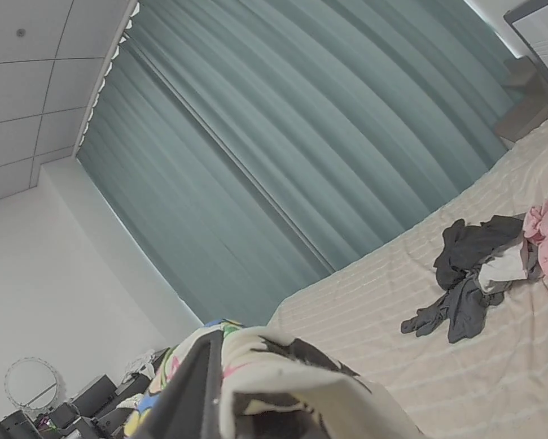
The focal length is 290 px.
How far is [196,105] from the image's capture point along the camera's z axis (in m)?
2.025

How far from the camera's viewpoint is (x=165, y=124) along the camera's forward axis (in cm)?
220.2

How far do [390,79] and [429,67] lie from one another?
0.225m

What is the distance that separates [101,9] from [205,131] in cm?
132.4

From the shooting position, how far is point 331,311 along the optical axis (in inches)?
55.58

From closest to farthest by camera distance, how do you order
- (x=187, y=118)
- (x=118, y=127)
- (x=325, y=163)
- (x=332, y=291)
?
(x=332, y=291) < (x=325, y=163) < (x=187, y=118) < (x=118, y=127)

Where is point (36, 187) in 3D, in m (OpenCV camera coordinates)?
(-2.805, -0.306, 2.741)

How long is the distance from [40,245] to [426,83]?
143.03 inches

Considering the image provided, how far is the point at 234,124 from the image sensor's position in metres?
1.967

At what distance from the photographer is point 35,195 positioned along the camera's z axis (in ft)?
8.833

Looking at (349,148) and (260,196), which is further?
(260,196)

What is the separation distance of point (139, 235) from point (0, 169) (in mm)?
1642

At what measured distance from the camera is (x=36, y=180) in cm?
271.3

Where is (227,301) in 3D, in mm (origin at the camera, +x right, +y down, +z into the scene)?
(-432, 796, 2762)

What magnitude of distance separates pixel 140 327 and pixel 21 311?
120.2 centimetres

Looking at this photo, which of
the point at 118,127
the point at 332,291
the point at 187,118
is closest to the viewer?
the point at 332,291

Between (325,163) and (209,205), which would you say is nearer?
(325,163)

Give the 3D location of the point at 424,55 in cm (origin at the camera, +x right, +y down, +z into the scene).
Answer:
(84.4, -84.3, 136.7)

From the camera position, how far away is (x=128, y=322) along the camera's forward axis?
276.8 centimetres

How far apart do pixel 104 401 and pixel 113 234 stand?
5.483 ft

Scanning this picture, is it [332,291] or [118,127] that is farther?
[118,127]

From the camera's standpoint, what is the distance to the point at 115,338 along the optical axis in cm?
261.0

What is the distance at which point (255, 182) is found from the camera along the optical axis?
6.844 feet
